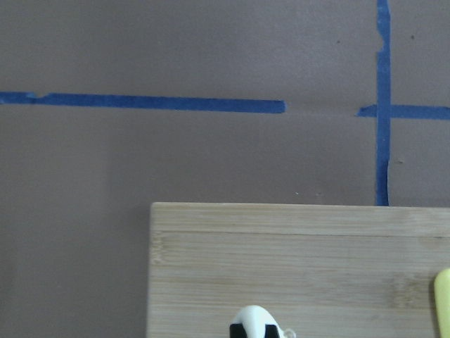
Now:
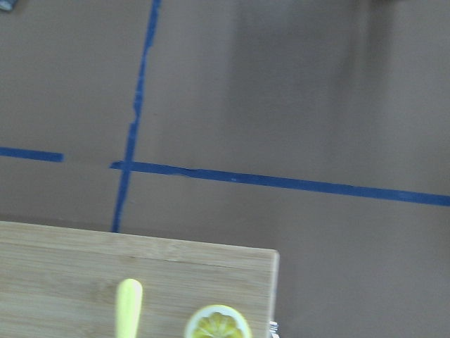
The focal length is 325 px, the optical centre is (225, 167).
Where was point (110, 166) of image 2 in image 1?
[358, 114]
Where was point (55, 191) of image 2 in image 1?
[282, 156]
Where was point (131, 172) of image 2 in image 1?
[390, 119]
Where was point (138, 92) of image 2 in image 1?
[380, 8]
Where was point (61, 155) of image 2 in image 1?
[281, 103]
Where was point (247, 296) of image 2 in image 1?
out of view
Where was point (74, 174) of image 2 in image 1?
[307, 129]
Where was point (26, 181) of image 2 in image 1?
[234, 145]
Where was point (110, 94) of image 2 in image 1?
[342, 14]
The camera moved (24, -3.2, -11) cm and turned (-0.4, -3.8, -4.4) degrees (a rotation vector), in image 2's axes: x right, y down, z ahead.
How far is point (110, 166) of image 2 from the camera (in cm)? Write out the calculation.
Same point in image 1: (358, 114)
Lens distortion: small
With the camera's turn undone = (358, 114) rotated by (0.4, 3.8, 4.4) degrees = (388, 122)
Shift in x = 388 - 110 = 278 px
Pixels from centre = 388 - 225 = 163 px
Depth = (focal length * move right - pixels from centre * move ahead) / shift = (325 * 24 - 163 * (-11)) / 278 = (7800 - (-1793)) / 278 = 9593 / 278 = 34.5 cm
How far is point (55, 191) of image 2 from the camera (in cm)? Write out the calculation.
Same point in image 1: (282, 156)
Lens distortion: small
With the camera's turn undone = (282, 156) rotated by (0.4, 3.8, 4.4) degrees = (305, 159)
Shift in x = 305 - 55 = 250 px
Pixels from centre = 305 - 225 = 80 px
Depth = (focal length * move right - pixels from centre * move ahead) / shift = (325 * 24 - 80 * (-11)) / 250 = (7800 - (-880)) / 250 = 8680 / 250 = 34.7 cm
